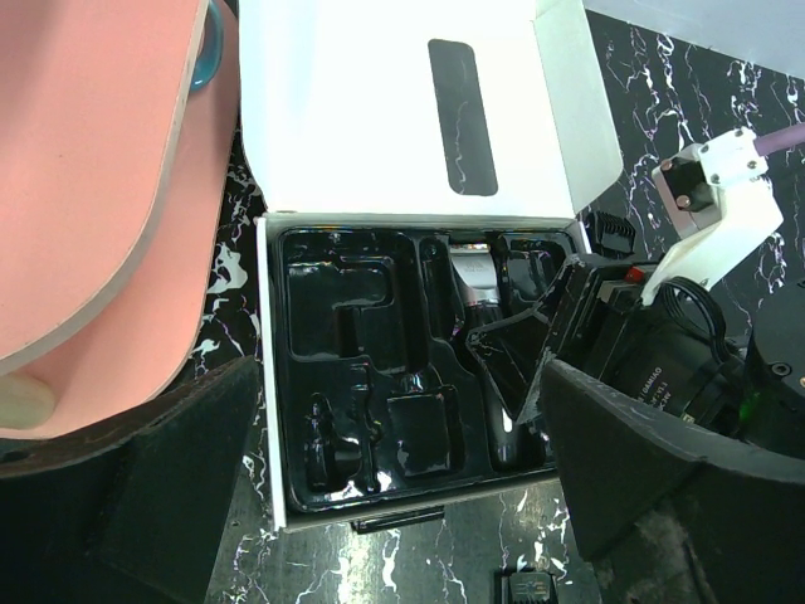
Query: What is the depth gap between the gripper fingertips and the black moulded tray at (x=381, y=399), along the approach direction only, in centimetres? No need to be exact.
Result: 9
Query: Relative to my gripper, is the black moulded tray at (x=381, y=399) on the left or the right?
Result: left
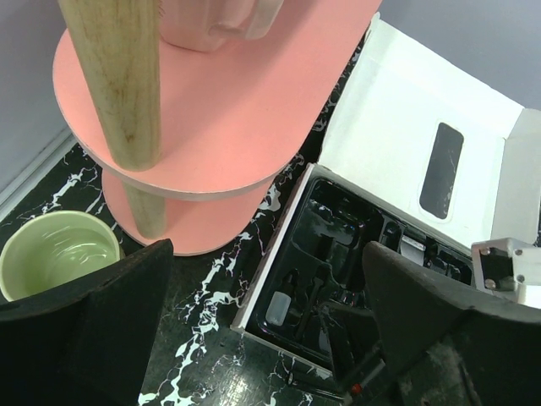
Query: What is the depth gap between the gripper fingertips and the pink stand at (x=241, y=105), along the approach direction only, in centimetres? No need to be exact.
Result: 13
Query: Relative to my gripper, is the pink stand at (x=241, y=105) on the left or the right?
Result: left
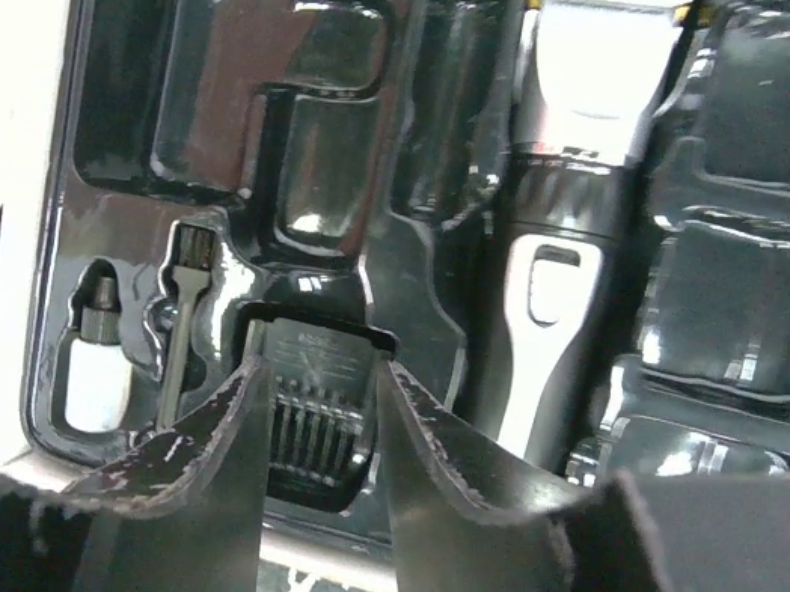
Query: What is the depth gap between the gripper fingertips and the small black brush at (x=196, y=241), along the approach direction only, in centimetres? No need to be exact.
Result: 5
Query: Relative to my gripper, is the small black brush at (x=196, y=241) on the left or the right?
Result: left
